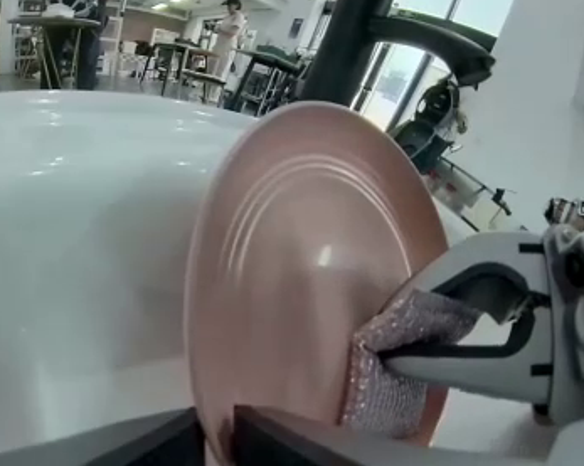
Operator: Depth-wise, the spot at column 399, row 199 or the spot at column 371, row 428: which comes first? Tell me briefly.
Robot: Should be the spot at column 371, row 428.
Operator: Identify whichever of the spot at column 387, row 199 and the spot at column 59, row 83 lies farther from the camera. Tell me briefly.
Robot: the spot at column 59, row 83
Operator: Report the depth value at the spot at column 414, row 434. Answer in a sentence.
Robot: It's 15.1 centimetres away.
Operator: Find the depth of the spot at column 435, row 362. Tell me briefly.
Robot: 12.5 centimetres, roughly.
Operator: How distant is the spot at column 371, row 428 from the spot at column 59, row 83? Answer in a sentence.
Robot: The distance is about 198.4 centimetres.
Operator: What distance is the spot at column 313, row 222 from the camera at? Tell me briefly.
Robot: 15.9 centimetres.
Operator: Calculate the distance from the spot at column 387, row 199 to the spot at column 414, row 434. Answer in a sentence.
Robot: I get 17.5 centimetres.
